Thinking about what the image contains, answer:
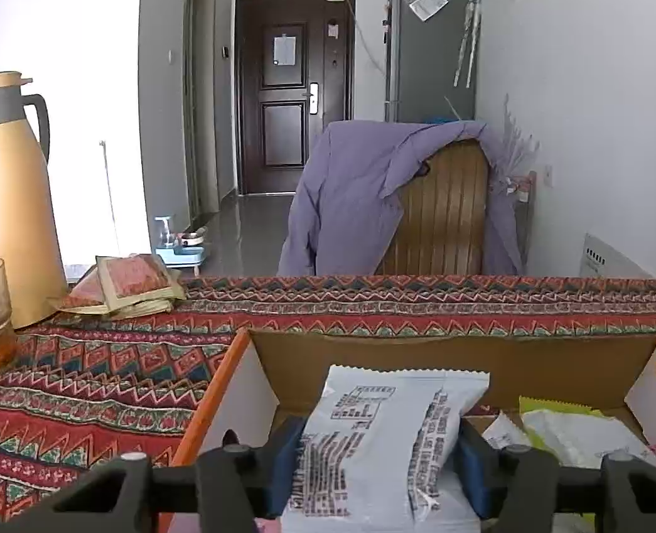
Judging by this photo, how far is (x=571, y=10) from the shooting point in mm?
1405

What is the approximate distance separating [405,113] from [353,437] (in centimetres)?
299.1

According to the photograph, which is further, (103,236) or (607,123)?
(103,236)

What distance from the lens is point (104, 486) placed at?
79 mm

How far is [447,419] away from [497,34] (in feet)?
8.894

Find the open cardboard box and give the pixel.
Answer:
(446, 360)

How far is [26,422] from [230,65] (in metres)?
4.529

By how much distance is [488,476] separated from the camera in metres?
0.093

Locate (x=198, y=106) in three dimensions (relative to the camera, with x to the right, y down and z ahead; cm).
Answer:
(-111.2, -135.9, 371.5)

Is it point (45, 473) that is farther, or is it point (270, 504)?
point (45, 473)

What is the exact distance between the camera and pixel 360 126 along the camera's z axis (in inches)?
44.91

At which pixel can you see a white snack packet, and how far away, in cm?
[383, 454], 12.0 cm

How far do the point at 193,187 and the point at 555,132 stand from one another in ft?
8.914

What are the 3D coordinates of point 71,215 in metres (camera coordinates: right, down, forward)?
(-1.594, -0.349, 2.592)

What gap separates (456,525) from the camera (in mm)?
104

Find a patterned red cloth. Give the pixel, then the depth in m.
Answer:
[69,372], 0.402 m

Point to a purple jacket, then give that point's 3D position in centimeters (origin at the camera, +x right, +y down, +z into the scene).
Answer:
(349, 198), at (5.1, -16.4, 112.5)

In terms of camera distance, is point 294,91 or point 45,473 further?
point 294,91

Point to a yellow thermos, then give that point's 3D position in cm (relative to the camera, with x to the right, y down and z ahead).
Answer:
[4, 196], at (-38.2, -9.1, 45.2)

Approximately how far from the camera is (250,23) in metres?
4.220

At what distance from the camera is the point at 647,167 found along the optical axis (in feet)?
3.477

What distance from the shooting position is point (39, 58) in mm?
2263
